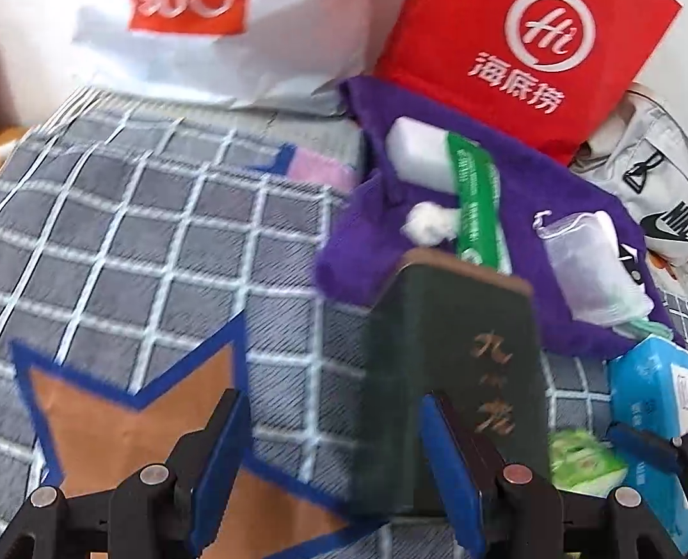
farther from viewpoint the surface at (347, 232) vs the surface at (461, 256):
surface at (461, 256)
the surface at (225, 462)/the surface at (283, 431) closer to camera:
surface at (225, 462)
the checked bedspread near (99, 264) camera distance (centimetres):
19.1
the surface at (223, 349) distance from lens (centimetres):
19.1
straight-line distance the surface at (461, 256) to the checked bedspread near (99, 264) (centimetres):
22.9
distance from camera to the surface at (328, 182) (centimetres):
28.1
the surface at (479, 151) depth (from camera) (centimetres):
29.5
